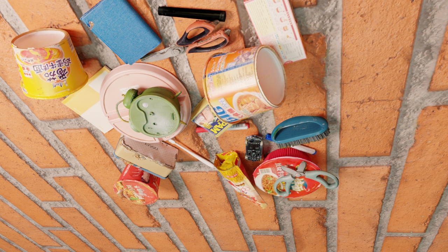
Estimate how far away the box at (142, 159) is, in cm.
91.3
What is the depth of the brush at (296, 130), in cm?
78.9
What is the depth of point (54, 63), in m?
0.631
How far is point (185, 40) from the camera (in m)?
0.659
